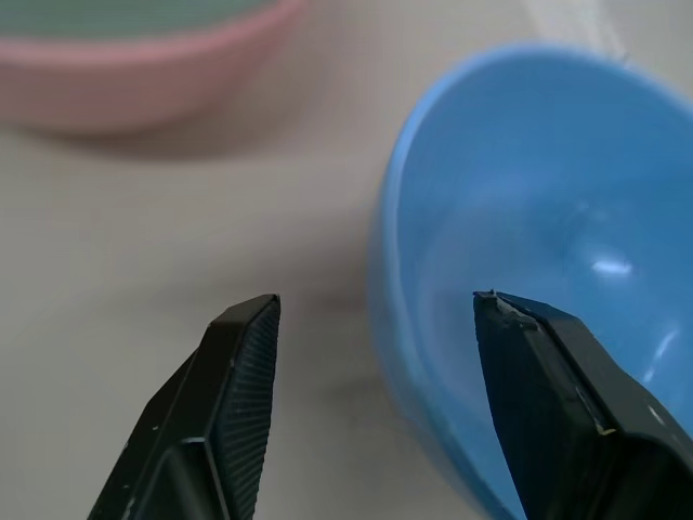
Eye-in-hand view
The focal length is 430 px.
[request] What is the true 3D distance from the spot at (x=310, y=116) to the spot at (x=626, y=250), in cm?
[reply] About 13.1 centimeters.
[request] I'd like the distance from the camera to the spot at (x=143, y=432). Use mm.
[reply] Its depth is about 61 millimeters.
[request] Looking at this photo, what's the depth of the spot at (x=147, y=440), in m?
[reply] About 0.060 meters from the camera.
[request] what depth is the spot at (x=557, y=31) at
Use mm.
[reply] Somewhere near 243 millimeters.
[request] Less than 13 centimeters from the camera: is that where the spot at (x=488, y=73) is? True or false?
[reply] true
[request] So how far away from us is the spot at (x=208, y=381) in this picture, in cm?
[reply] The camera is 6.6 centimeters from the spot at (x=208, y=381).
